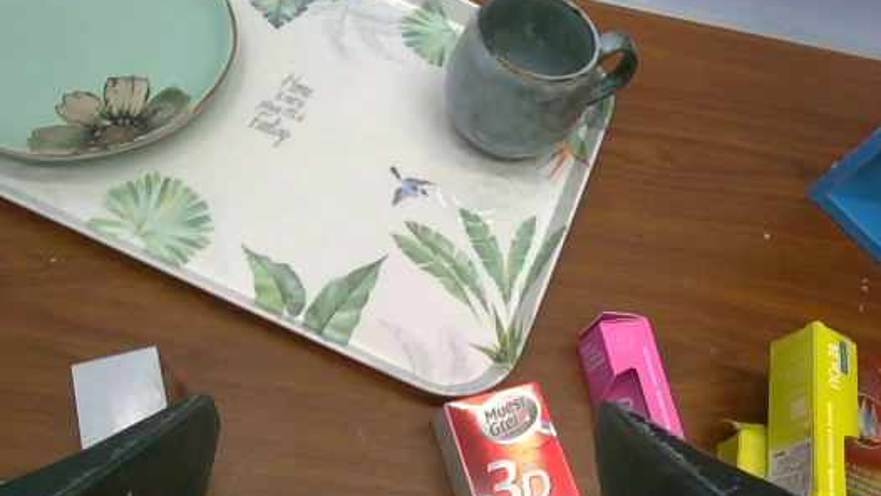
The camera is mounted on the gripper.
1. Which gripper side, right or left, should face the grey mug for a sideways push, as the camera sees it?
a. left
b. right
b
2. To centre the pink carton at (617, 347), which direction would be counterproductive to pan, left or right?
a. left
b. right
a
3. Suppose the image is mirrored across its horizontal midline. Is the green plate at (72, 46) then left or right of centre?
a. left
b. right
a
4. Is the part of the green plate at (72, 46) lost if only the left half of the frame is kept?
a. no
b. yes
a
